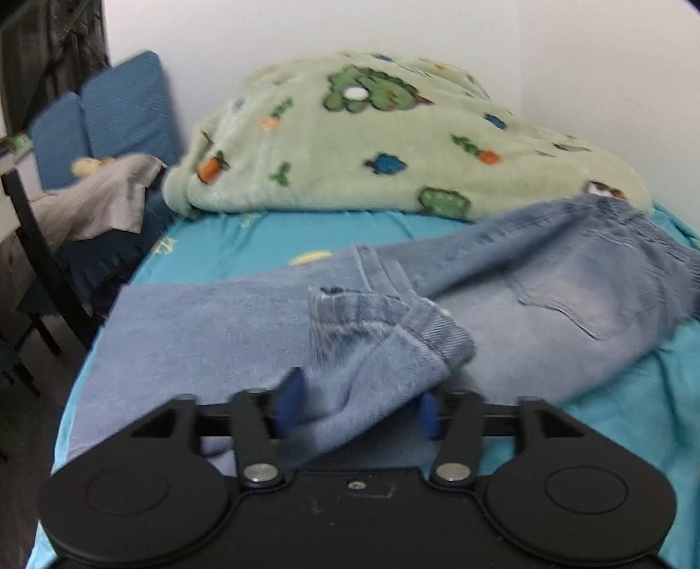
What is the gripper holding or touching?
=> The gripper seems to have a raised part of the denim trousers between its fingers, though it isn't clear whether it is gripping it.
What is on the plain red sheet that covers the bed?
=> The sheet is turquoise blue, not red.
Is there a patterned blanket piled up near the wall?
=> Yes, a patterned blanket is piled up at the far end of the bed by the wall.
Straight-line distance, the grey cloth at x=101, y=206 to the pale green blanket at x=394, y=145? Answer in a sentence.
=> The Euclidean distance from the grey cloth at x=101, y=206 to the pale green blanket at x=394, y=145 measures 0.672 metres.
